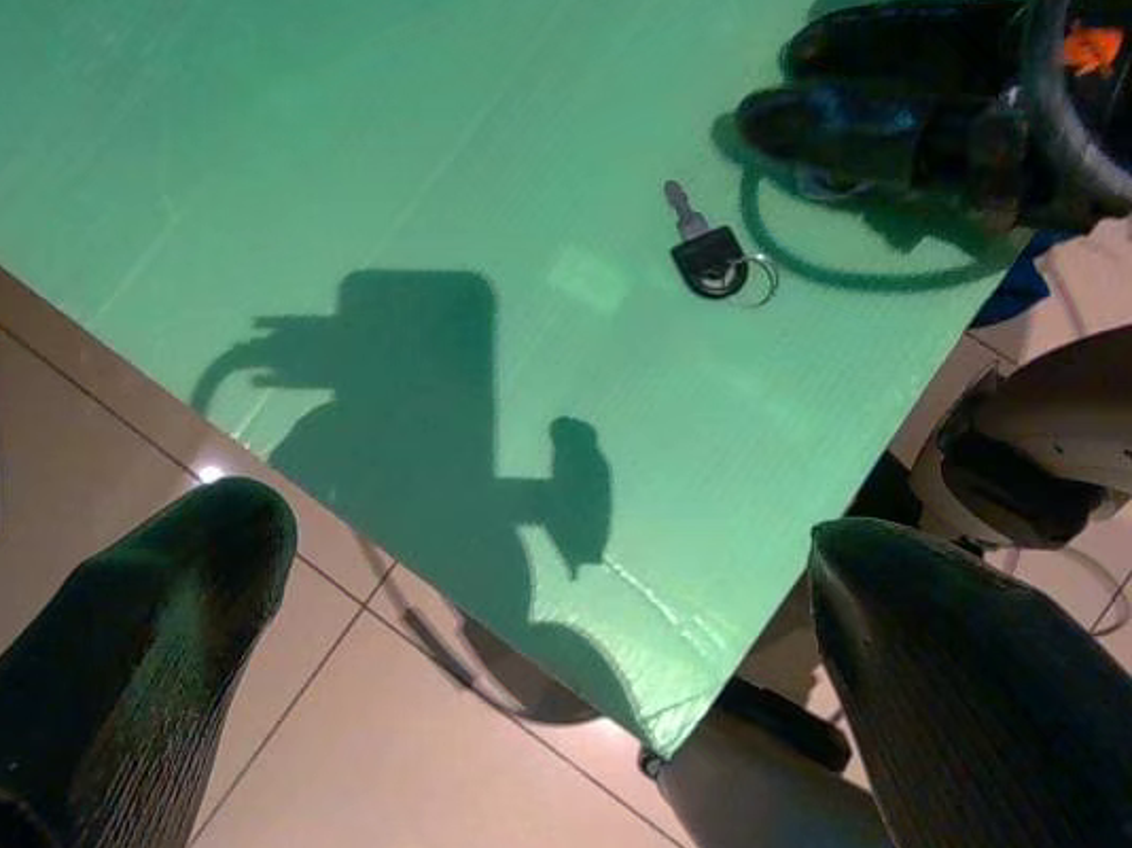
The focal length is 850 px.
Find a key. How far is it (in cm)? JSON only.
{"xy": [711, 259], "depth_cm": 25.6}
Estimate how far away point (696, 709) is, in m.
0.244
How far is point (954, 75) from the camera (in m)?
0.229
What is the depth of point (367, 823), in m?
0.775
